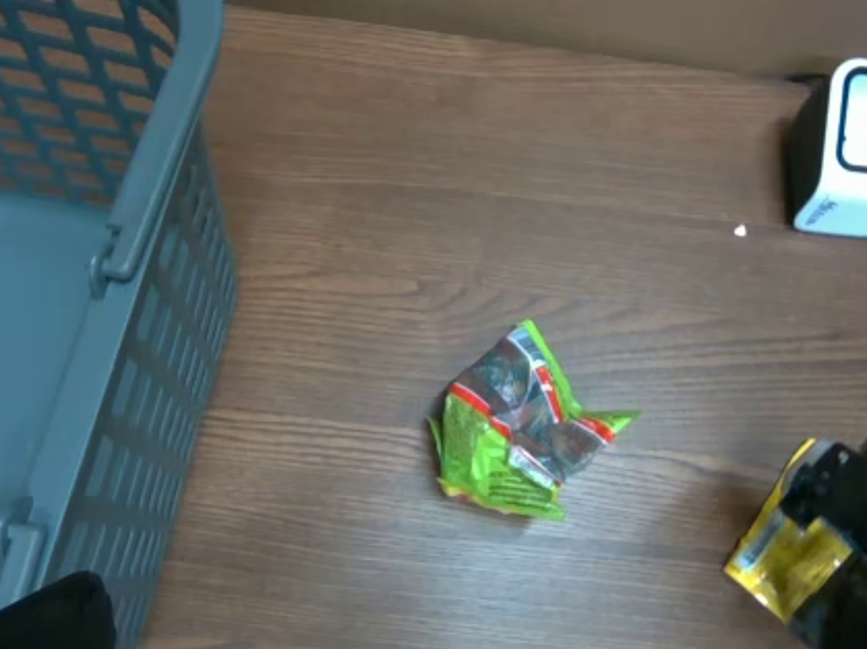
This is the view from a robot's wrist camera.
- the pale green packet offset from gripper (L/R): right 44 millimeters
- jaw tips to the pale green packet forward along the gripper's pointing direction: 343 millimeters
